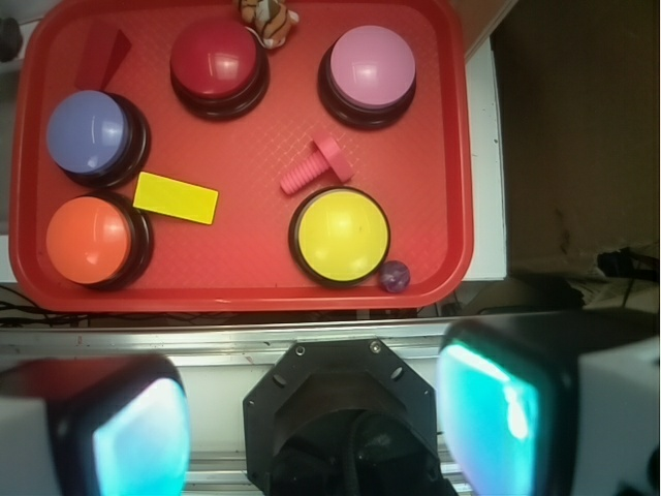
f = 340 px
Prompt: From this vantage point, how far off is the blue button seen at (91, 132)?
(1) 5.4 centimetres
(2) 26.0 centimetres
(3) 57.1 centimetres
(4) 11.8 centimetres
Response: 2

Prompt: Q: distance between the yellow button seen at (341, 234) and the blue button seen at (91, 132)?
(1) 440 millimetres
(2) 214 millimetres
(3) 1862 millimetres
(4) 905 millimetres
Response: 2

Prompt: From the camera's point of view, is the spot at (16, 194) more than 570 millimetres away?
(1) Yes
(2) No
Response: 2

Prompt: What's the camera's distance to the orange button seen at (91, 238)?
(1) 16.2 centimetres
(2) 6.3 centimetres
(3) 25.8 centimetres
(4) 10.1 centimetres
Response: 3

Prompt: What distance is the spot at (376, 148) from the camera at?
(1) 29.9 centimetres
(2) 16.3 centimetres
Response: 1

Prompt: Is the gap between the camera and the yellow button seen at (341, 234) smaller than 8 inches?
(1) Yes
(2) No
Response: 2

